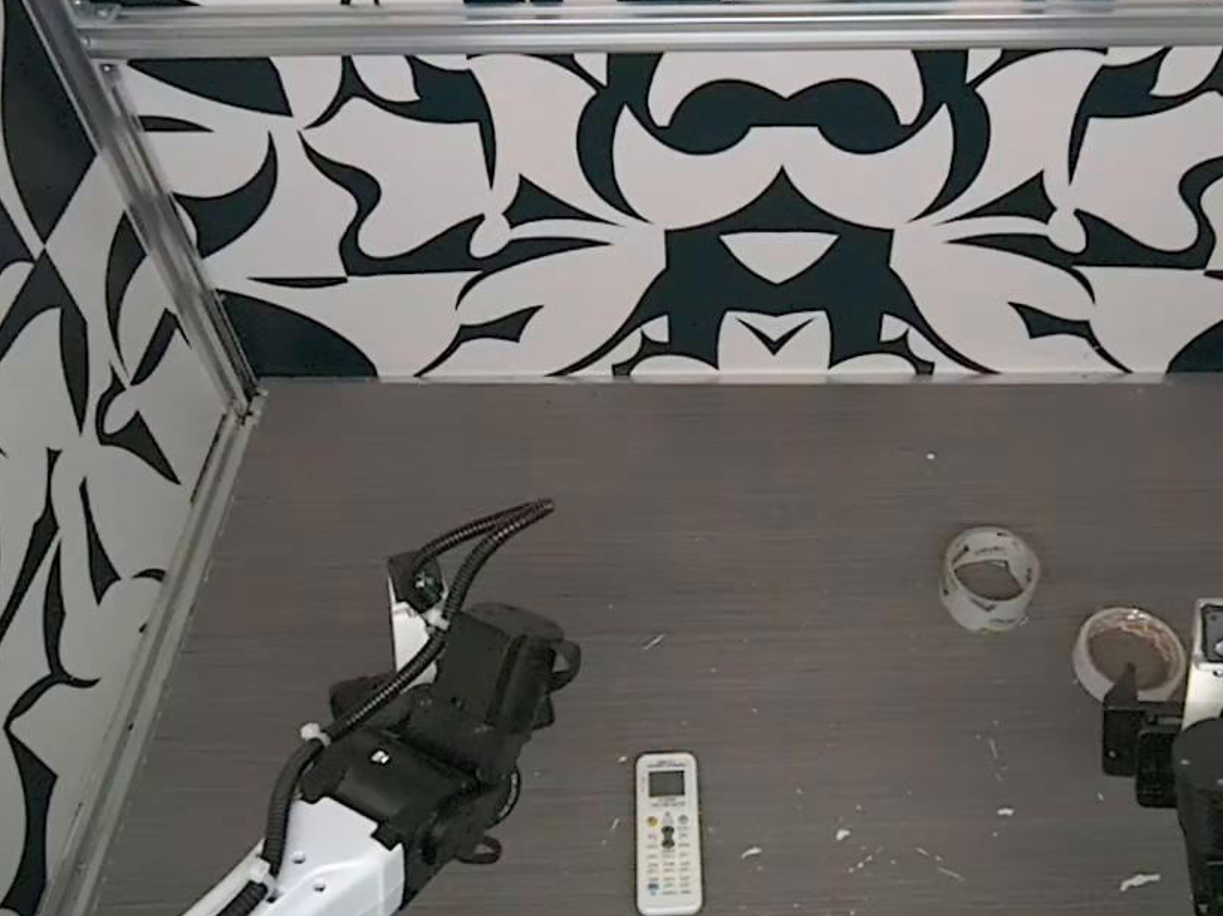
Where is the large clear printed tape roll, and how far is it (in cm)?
(973, 612), 100.8 cm
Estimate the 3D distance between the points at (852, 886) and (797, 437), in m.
0.500
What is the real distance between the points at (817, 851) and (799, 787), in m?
0.055
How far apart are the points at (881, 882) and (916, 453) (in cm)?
45.4
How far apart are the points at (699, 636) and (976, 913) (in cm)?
33.1
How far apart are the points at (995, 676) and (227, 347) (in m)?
0.857
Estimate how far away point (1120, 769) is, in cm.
74.6
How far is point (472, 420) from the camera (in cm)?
122.6
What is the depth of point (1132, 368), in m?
1.276
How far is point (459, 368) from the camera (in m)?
1.258
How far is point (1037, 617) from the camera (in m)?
1.037
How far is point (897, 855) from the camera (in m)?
0.902
